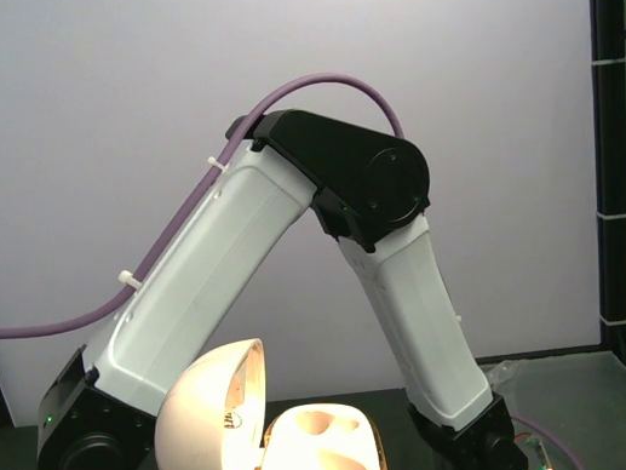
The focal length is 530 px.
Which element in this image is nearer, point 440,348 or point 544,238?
point 440,348

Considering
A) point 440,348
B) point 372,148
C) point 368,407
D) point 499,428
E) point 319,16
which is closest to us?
point 372,148

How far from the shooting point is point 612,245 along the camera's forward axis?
71.8 centimetres

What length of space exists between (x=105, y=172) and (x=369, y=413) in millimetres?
507

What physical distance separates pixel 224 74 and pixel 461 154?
34.0 centimetres

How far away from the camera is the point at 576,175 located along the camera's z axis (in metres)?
0.714

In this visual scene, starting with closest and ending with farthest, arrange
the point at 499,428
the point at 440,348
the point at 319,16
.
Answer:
the point at 440,348 → the point at 499,428 → the point at 319,16

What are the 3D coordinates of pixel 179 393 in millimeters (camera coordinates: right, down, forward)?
(-80, 95, 318)

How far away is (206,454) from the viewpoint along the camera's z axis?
0.308 meters

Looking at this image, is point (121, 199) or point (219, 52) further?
point (121, 199)

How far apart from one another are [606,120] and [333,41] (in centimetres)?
36.8

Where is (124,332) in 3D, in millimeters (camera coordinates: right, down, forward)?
(-112, 58, 313)

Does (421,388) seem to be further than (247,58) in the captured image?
No

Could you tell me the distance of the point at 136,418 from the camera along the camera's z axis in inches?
12.26

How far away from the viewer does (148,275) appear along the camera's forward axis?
335mm

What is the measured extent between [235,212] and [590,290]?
2.060 ft

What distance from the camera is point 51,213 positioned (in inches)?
30.94

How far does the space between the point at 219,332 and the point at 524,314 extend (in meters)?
0.459

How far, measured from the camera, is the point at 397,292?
38.8 centimetres

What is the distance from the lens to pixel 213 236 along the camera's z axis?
32.5 centimetres

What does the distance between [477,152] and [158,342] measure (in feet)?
1.775

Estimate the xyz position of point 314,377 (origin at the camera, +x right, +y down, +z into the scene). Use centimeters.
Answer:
(0.2, 22.0, 81.3)

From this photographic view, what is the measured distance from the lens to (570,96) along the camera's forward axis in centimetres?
68.7
